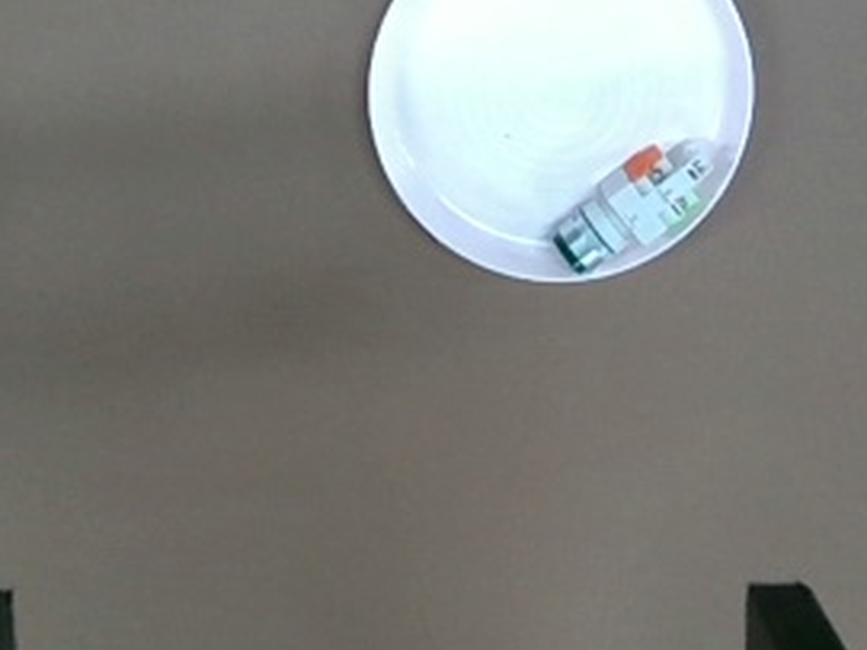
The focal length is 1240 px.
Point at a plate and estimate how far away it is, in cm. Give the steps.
Pixel: (561, 40)
Endpoints: (369, 91), (753, 91)
Apparent size = 753 - 369 = 384 px
Physical size ≈ 18.6 cm
Distance from the camera = focal length × physical size / apparent size = 1240 × 18.6 / 384 = 60.1 cm
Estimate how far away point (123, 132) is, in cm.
61.9
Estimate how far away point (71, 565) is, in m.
0.663
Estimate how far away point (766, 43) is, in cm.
60.7
